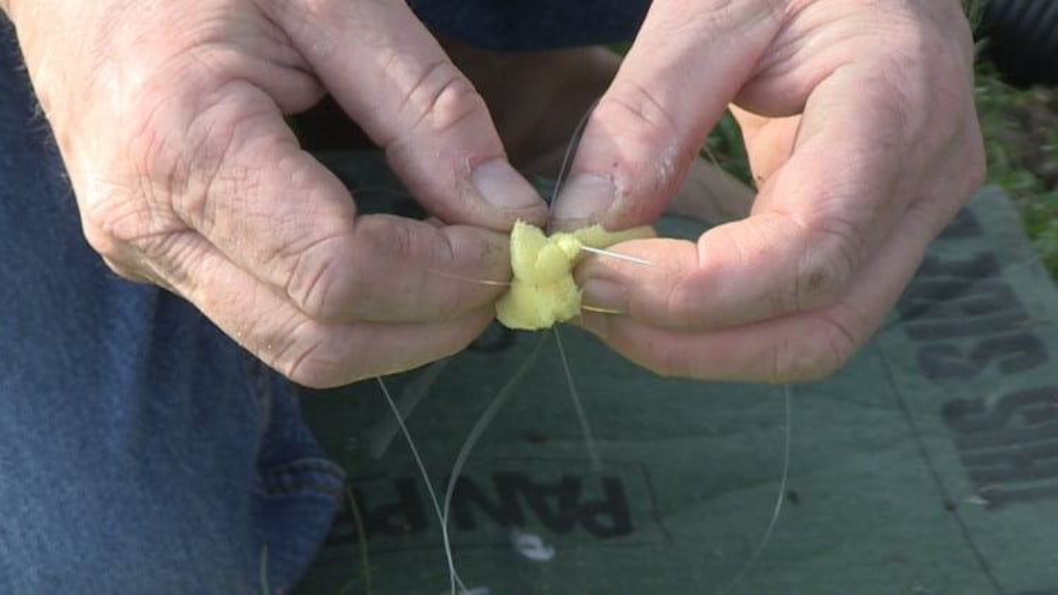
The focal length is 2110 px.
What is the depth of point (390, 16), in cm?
42.6
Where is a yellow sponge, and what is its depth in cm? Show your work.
Location: (550, 272)
Endpoints: (498, 319), (649, 227)
Size in the image = sqrt((649 - 498)**2 + (319 - 227)**2) = 177 px
Physical size ~ 3.6 cm
Distance from the camera = focal length * physical size / size in the image = 2110 * 3.6 / 177 = 42.9 cm
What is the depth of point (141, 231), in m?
0.426
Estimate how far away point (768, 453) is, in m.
0.616
